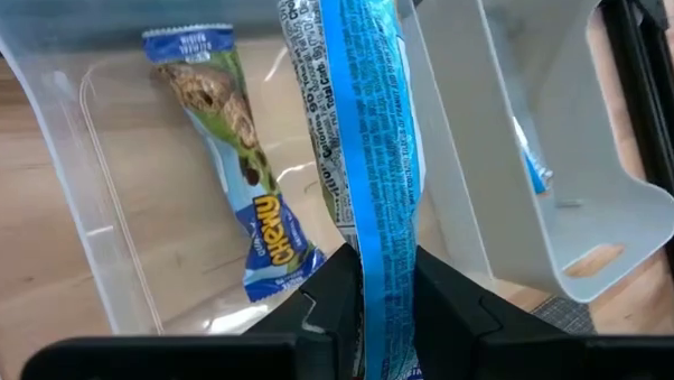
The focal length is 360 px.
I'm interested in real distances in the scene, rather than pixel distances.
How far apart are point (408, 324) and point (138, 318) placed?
13.7 centimetres

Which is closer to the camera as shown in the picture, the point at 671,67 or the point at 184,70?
the point at 184,70

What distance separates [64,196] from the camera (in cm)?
16.0

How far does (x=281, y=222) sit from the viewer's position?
0.543ft

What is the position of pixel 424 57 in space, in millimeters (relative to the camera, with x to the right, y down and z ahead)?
(50, -75, 206)

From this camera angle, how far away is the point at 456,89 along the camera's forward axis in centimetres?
19.4

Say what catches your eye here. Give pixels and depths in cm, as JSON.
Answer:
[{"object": "green-print Chewy bar", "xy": [239, 159], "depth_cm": 16.1}, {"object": "blue bar", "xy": [367, 137], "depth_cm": 8.2}]

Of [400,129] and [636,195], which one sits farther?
[636,195]

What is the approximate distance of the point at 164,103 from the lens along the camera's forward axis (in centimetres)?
18.0

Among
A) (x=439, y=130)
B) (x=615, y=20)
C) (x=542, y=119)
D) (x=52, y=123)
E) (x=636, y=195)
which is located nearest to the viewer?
(x=52, y=123)

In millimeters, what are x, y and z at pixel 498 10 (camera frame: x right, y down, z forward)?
(121, -133, 267)

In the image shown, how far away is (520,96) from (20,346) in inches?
13.27

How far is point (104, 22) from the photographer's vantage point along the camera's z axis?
6.06 inches

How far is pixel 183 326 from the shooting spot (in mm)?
173

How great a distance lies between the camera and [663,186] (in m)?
0.36

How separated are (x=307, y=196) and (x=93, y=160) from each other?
0.10 meters

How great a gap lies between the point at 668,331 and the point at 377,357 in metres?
0.45

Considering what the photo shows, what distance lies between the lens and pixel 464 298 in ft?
0.23
